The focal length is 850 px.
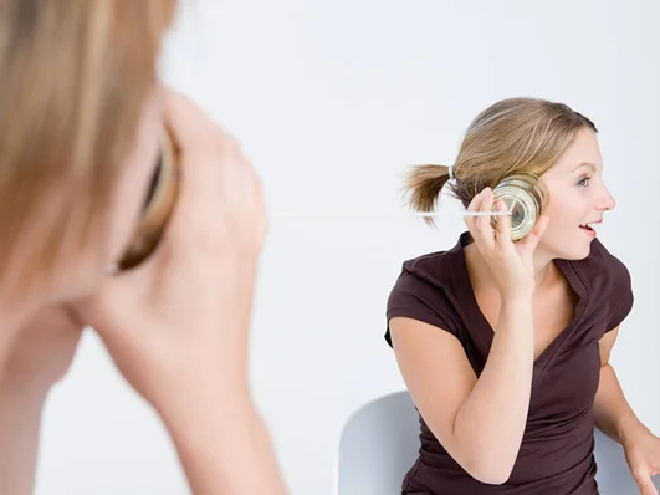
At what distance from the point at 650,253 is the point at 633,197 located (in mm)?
154

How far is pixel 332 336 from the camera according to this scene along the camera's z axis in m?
2.20

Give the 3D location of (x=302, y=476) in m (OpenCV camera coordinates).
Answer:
(-0.07, 0.55, 2.05)

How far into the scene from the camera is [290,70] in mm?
2214

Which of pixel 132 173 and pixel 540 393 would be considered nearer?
pixel 132 173

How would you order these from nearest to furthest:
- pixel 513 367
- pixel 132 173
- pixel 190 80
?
pixel 132 173
pixel 513 367
pixel 190 80

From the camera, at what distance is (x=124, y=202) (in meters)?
0.43

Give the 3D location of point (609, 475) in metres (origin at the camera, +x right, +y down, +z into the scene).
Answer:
(0.47, 0.38, 1.43)

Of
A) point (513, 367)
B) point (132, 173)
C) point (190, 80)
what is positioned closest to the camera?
point (132, 173)

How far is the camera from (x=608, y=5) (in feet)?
7.20

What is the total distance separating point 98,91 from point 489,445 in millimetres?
887

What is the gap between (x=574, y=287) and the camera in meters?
1.36

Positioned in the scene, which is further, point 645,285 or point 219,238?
point 645,285

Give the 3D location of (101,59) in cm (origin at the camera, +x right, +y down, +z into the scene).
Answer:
(-10, -8, 36)

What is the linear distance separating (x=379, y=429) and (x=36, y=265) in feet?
3.39

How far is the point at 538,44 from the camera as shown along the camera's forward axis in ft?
7.24

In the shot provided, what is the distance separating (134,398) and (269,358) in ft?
1.17

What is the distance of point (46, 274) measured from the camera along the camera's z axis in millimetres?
407

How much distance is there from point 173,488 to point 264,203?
1694mm

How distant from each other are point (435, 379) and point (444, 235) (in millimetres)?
1091

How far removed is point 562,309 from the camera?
1380 mm

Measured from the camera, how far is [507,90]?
222 centimetres
